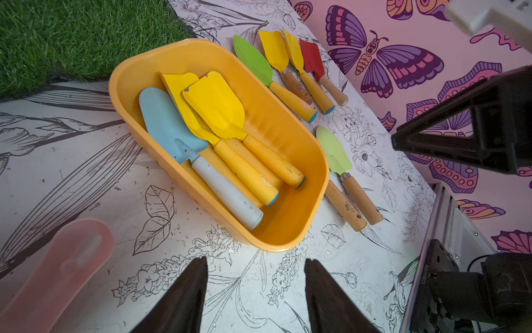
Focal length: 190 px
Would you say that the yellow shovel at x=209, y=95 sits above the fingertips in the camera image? yes
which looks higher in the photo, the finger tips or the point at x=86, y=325 the finger tips
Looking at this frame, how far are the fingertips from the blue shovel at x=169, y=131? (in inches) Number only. 6.8
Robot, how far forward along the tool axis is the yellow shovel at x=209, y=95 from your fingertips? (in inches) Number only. 7.8
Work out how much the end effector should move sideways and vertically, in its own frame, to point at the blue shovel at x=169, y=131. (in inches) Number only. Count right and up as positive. [-3.9, 0.9]
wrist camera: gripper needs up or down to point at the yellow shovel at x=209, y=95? up
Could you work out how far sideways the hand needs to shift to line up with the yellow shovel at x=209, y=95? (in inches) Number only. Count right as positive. -2.5
